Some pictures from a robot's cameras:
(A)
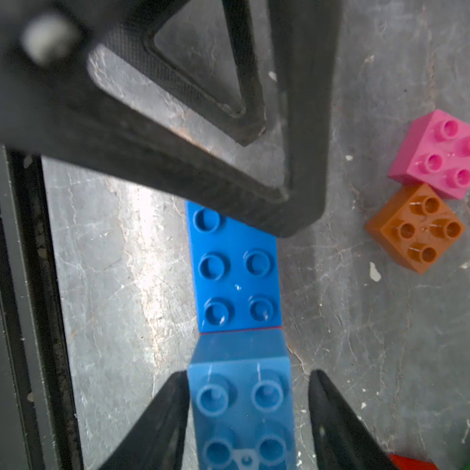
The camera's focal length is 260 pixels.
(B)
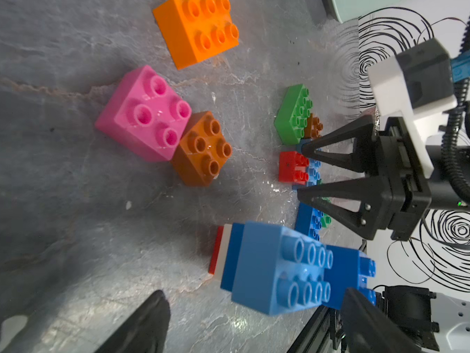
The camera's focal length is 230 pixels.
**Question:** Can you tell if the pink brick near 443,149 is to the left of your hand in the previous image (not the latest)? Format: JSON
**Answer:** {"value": false}

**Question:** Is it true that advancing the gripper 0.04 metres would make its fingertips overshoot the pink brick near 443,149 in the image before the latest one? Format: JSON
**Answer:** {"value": false}

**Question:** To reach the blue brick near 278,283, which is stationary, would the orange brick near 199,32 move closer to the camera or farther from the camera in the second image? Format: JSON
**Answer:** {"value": "closer"}

